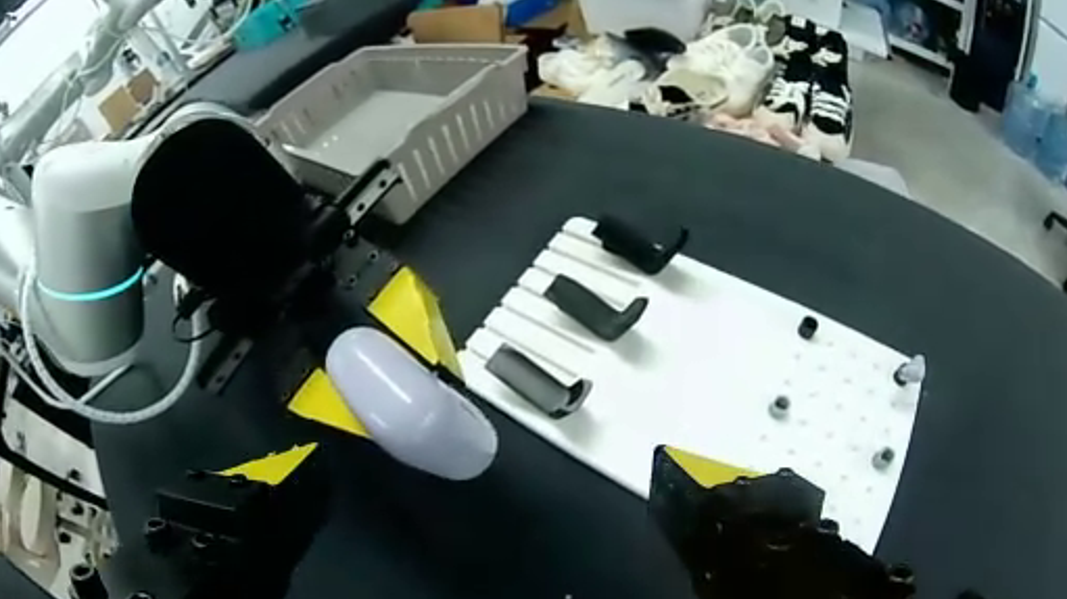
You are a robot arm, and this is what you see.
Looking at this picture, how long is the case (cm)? Approx. 5.8 cm
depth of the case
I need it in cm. Approx. 11.2 cm
